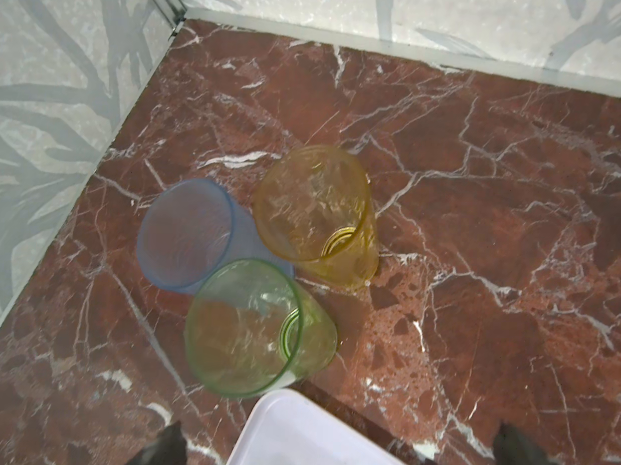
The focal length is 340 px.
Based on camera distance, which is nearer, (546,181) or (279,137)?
(546,181)

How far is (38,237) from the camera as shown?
575mm

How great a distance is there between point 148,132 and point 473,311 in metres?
0.49

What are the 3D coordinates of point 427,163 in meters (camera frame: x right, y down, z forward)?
(0.129, -0.070, 0.365)

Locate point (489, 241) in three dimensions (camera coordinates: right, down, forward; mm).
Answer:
(176, 8, 318)

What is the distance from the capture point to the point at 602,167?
306mm

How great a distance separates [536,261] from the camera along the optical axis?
0.980 feet

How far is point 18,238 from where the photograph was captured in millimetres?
553

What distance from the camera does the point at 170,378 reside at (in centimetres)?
38.2

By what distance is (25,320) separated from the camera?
1.567 feet

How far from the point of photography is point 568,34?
0.34 meters

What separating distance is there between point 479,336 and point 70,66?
648 millimetres

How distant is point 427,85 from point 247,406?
15.28 inches

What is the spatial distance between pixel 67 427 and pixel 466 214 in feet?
1.63

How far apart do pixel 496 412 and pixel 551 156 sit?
0.24 metres

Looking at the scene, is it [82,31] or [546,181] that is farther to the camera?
[82,31]

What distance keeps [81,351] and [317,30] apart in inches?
19.53

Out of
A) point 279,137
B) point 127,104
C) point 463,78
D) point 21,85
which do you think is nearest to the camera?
point 463,78

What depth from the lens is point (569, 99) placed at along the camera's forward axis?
33.7 centimetres

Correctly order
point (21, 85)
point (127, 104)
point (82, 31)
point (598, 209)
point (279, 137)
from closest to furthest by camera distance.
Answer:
point (598, 209), point (279, 137), point (21, 85), point (82, 31), point (127, 104)

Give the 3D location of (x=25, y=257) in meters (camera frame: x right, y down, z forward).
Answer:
(-0.443, 0.037, 0.567)

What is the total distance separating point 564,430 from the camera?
9.92 inches

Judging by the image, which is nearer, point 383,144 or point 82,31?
point 383,144
